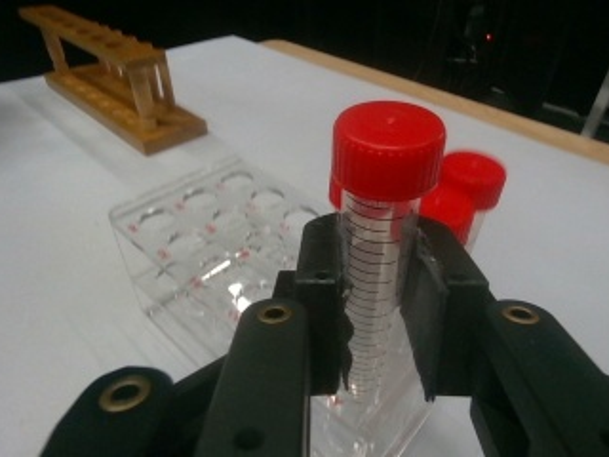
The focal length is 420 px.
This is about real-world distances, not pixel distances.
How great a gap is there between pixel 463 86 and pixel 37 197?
1.920 m

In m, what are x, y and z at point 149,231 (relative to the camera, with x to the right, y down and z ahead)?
(-0.069, 0.001, 0.191)

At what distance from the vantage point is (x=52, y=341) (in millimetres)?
230

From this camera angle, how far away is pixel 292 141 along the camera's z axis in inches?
16.14

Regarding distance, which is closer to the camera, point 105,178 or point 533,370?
point 533,370

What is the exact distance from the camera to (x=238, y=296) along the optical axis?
16.5 centimetres

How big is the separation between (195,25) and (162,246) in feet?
4.456

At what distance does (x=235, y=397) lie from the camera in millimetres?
53

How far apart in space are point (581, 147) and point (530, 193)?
170 mm

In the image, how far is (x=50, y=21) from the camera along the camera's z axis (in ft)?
1.405

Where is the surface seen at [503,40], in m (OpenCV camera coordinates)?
(0.951, -0.897, 1.904)

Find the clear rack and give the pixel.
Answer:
[196, 248]

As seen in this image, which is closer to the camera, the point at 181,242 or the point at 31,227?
the point at 181,242

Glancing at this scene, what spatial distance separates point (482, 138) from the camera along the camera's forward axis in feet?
1.369

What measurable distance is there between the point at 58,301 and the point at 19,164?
188 millimetres

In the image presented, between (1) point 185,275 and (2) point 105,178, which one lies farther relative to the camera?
(2) point 105,178

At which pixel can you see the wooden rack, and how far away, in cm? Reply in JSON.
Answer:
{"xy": [111, 77], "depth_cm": 50.8}

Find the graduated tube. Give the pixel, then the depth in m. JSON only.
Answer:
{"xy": [373, 258], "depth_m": 0.081}

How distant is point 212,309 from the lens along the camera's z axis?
0.163 meters

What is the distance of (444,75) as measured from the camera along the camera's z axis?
1699 mm
